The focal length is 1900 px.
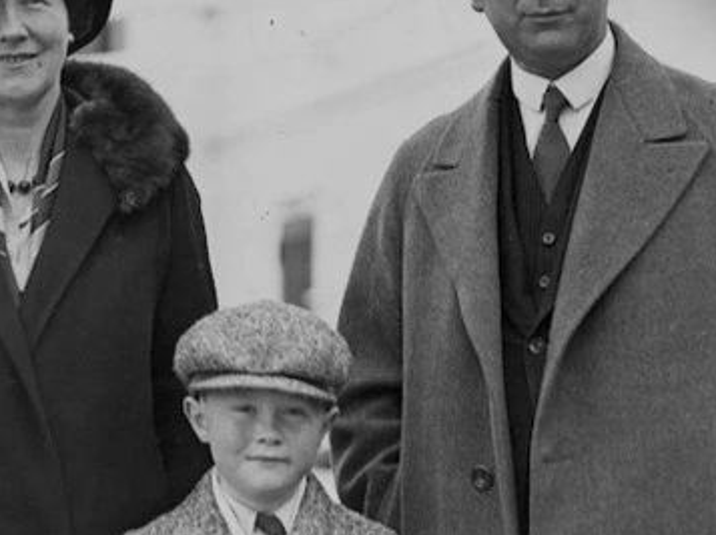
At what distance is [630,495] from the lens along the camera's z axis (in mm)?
2324

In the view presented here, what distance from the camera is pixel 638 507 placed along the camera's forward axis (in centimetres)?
232

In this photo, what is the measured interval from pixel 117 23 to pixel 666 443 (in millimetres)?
5884

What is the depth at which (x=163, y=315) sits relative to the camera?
8.69 ft

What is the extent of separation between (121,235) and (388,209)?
14.5 inches

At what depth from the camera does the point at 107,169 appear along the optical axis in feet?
8.49

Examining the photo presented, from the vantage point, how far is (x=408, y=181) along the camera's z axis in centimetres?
261

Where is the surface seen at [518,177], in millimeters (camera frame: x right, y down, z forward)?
(209, -118, 2478)

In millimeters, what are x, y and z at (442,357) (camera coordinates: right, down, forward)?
(108, 116, 2450)

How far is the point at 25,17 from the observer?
8.33 feet

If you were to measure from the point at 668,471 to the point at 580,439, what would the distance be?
113mm

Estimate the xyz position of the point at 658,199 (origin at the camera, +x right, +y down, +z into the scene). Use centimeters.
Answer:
(37, -8, 235)

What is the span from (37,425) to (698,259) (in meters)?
0.89

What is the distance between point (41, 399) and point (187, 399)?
0.71 ft

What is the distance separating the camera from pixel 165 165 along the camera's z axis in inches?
103

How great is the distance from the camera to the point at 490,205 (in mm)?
2436

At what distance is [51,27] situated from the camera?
2.55 meters

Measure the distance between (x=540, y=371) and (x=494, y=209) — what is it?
219 mm
